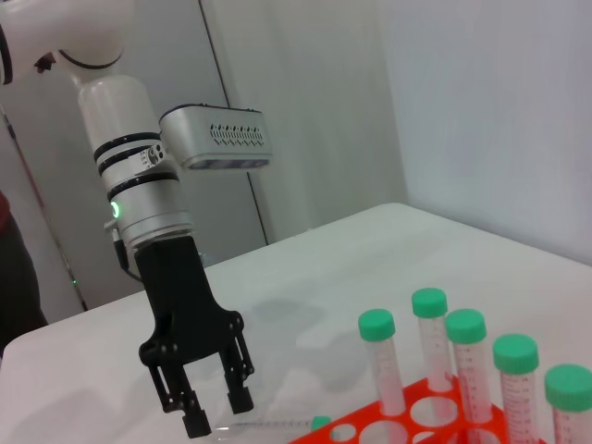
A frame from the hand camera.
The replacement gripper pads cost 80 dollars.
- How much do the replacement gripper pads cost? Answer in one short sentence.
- The replacement gripper pads cost 80 dollars.
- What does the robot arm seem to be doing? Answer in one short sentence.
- It seems to be picking up or setting down a capped tube beside a rack.
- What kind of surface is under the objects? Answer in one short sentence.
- They are on a smooth, white tabletop.
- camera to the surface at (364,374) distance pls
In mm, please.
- 515 millimeters
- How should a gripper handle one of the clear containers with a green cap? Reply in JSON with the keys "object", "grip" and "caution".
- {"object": "clear tube with green cap", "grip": "hold it gently around the body or cap", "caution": "avoid squeezing too hard or knocking the others"}
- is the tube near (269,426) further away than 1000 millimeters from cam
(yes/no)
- no
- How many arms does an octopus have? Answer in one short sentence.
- An octopus has eight arms.
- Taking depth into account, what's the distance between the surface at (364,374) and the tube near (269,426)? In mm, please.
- 101 millimeters
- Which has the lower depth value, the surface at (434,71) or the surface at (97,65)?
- the surface at (97,65)
